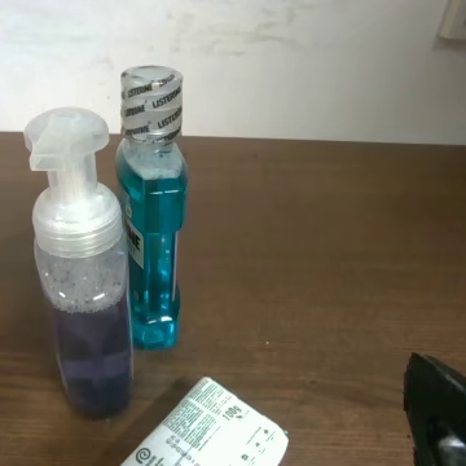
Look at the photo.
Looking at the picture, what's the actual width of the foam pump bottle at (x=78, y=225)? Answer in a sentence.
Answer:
The width of the foam pump bottle at (x=78, y=225) is 42 millimeters.
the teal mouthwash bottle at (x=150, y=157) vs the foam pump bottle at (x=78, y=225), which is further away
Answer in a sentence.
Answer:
Out of the teal mouthwash bottle at (x=150, y=157) and the foam pump bottle at (x=78, y=225), the one further from the camera is the teal mouthwash bottle.
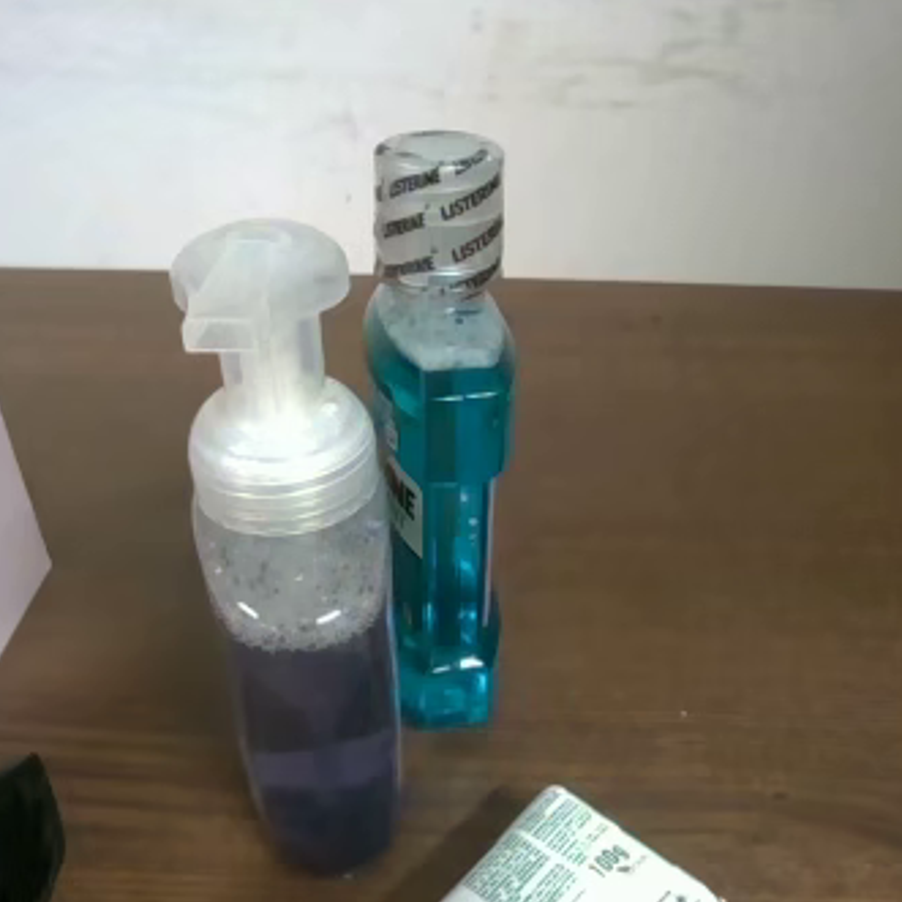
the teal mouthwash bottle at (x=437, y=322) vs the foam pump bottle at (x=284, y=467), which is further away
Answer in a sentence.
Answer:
Out of the teal mouthwash bottle at (x=437, y=322) and the foam pump bottle at (x=284, y=467), the one further from the camera is the teal mouthwash bottle.
